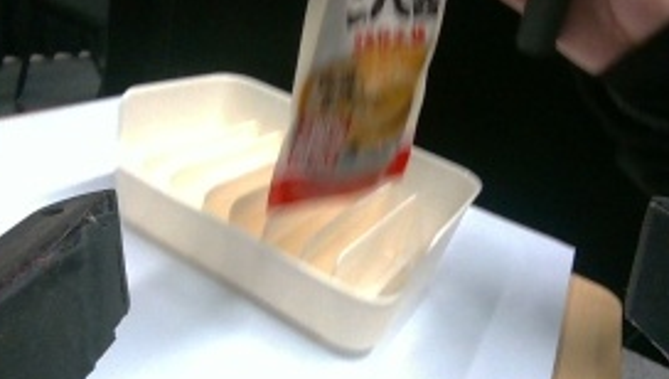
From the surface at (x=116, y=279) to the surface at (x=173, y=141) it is 0.35m.
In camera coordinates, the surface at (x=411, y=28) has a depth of 0.24m.
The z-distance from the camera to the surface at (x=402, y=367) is 0.33m.
